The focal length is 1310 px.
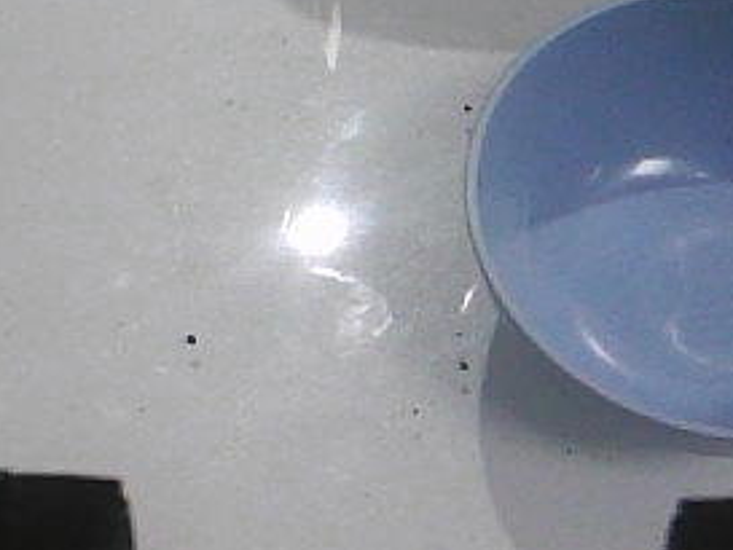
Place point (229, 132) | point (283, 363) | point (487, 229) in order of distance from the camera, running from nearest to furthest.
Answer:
point (487, 229) → point (283, 363) → point (229, 132)

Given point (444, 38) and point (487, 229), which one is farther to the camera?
point (444, 38)

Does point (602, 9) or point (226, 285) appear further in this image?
point (226, 285)

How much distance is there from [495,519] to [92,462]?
0.361ft

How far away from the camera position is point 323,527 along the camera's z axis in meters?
0.350

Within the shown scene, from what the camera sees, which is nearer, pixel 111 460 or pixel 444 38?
pixel 111 460

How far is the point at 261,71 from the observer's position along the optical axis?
424 mm

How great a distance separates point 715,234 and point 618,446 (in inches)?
2.91

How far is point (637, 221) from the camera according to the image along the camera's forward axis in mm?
391

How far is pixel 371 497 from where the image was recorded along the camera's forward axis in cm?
35.4

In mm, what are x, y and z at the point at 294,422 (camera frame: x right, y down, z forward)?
(-20, 41, 365)

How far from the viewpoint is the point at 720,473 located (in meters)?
0.357

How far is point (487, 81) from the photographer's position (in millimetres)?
422

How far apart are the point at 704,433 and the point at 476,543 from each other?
0.073m

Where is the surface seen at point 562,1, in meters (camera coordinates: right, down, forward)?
(0.065, -0.091, 0.437)

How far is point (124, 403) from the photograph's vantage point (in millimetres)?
369

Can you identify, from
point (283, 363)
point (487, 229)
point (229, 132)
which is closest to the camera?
point (487, 229)

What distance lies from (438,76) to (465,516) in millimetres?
147

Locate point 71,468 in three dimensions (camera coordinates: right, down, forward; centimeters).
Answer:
(-8.0, 5.2, 36.0)

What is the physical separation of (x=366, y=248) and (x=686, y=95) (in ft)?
0.343

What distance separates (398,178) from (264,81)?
2.20 inches

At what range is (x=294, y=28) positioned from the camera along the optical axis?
17.02 inches

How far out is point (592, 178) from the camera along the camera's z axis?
39.2 centimetres
